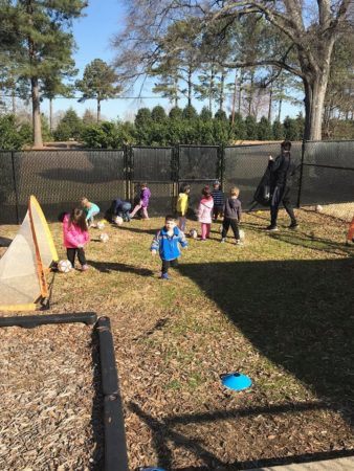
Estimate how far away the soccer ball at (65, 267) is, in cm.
725.8
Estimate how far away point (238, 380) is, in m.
4.039
